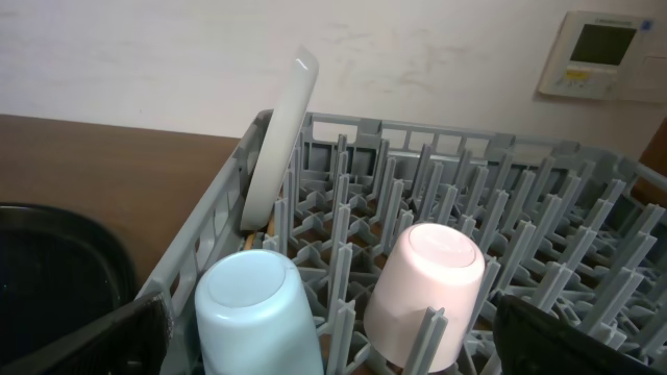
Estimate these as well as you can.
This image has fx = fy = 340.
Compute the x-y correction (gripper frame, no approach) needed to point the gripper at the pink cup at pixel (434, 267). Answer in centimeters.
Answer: You'd move 6.3 cm right and 6.0 cm down.
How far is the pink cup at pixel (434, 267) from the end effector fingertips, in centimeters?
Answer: About 12.9 cm straight-line.
